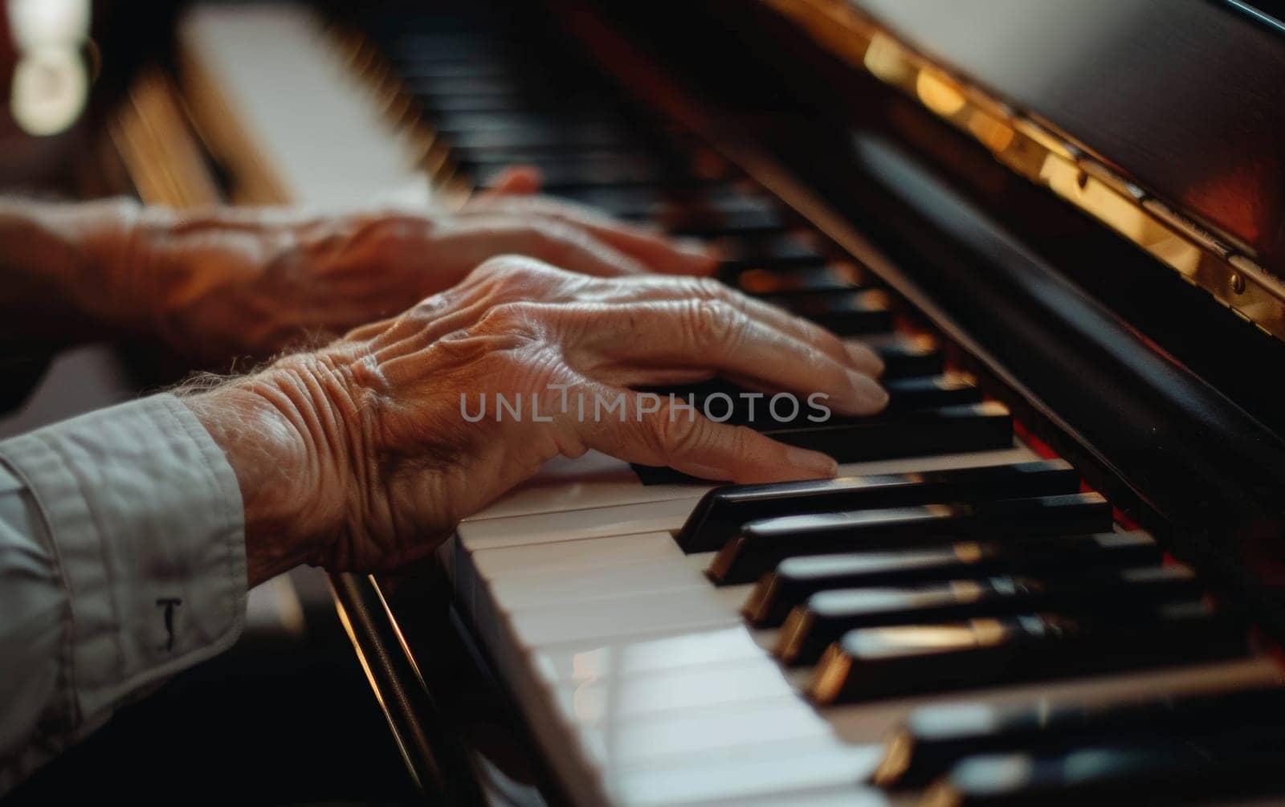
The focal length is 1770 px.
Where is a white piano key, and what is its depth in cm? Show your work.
Pixel: (675, 507)
Endpoints: (464, 544), (1030, 451)
Apparent size = √((1030 − 464)² + (544 − 451)²) = 574 px
Actual size ≈ 13.6 cm
Distance = focal length × actual size / apparent size = 1770 × 13.6 / 574 = 41.9 cm
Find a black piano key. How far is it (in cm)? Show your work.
Pixel: (1021, 652)
Endpoints: (816, 671), (1240, 629)
Apparent size = √((1240 − 816)² + (671 − 629)²) = 426 px
Actual size ≈ 9.0 cm
Distance = focal length × actual size / apparent size = 1770 × 9.0 / 426 = 37.4 cm
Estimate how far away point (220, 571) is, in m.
0.411
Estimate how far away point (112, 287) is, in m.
0.583
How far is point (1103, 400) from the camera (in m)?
0.436
